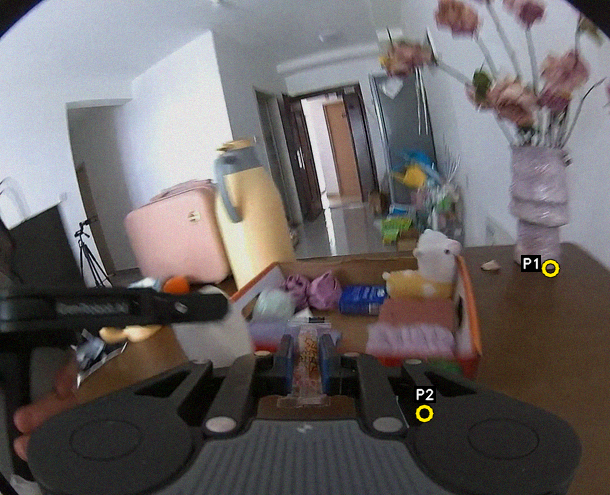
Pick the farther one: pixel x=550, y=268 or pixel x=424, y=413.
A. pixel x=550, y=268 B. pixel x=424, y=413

A.

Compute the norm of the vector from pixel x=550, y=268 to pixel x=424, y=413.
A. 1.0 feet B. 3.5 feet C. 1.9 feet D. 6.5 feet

C.

